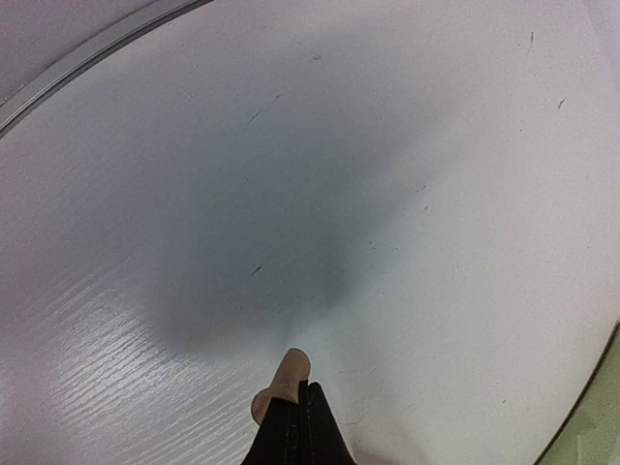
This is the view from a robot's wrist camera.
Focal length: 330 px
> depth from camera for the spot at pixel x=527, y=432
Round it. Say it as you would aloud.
twenty-five centimetres
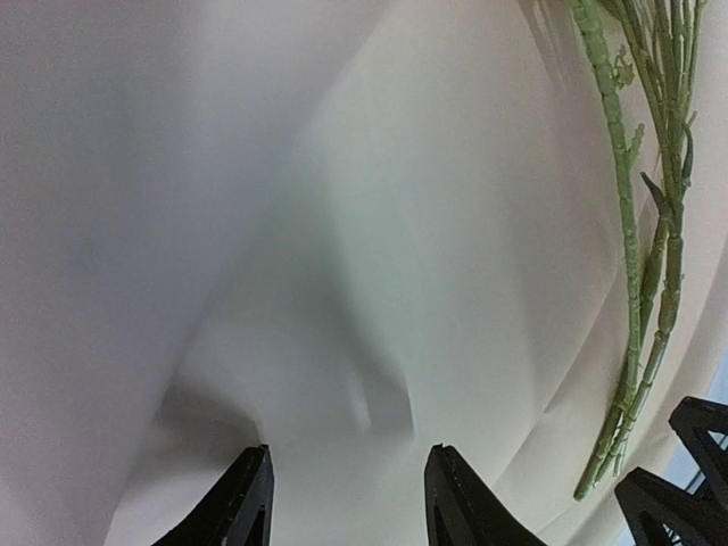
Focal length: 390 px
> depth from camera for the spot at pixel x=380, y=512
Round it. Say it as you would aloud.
eleven centimetres
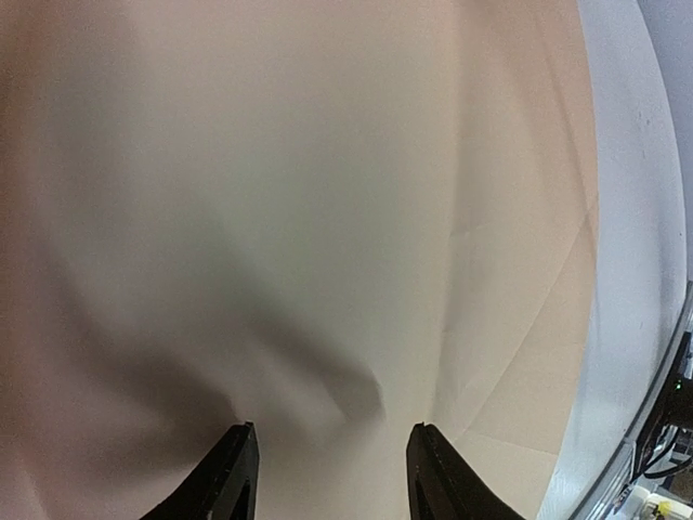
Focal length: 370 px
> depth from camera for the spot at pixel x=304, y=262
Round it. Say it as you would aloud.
ten centimetres
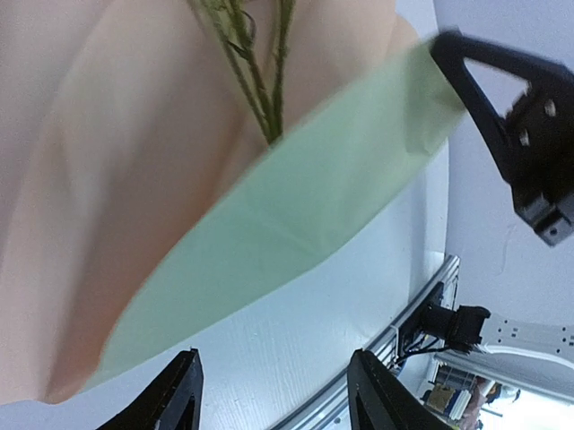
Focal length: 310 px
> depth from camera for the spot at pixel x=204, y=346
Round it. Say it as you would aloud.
twenty-four centimetres
